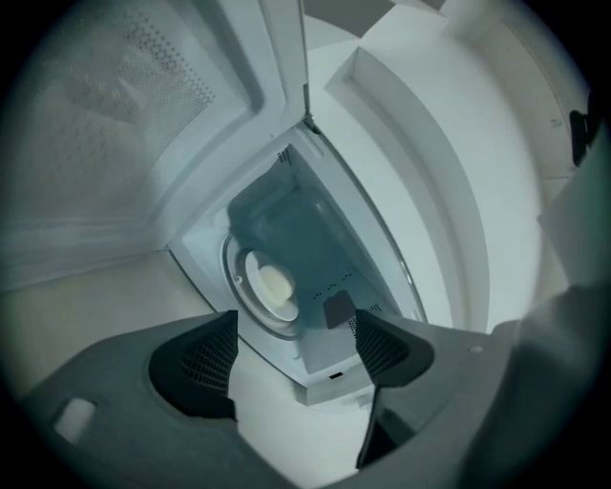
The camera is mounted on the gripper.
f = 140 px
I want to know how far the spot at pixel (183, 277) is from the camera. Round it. approximately 17 cm
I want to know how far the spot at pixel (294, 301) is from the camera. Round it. approximately 28 cm
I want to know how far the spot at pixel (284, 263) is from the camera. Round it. approximately 41 cm
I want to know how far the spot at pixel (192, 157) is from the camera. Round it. approximately 8 cm
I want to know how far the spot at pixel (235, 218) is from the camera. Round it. approximately 28 cm
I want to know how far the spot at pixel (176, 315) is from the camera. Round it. approximately 13 cm
